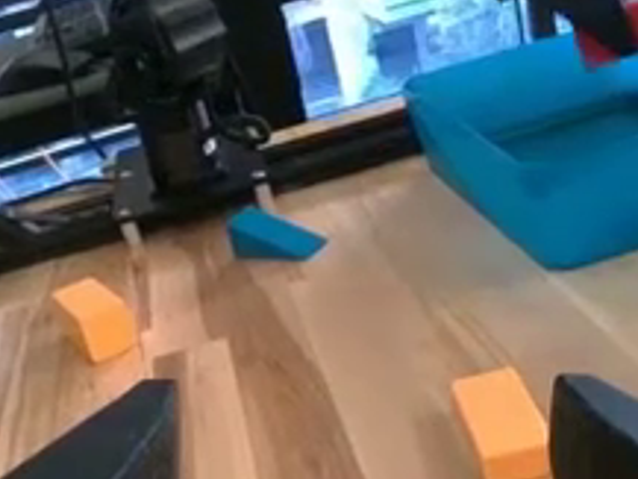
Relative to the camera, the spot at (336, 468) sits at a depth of 41.2 centimetres.
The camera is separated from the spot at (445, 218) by 64.1 centimetres.
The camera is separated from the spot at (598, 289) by 50.8 centimetres.
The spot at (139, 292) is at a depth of 64.1 centimetres.
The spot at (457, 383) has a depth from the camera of 42.3 centimetres.
